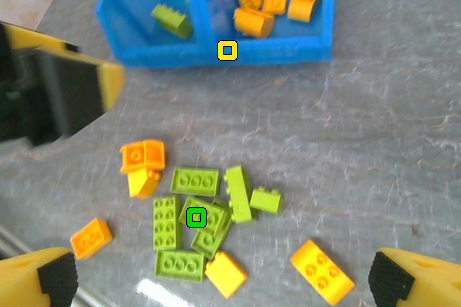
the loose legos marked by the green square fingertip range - 10.8 in
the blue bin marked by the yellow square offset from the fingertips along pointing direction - 12.9 in
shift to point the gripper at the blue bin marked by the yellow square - 0.3 in to the right, 0.8 in up
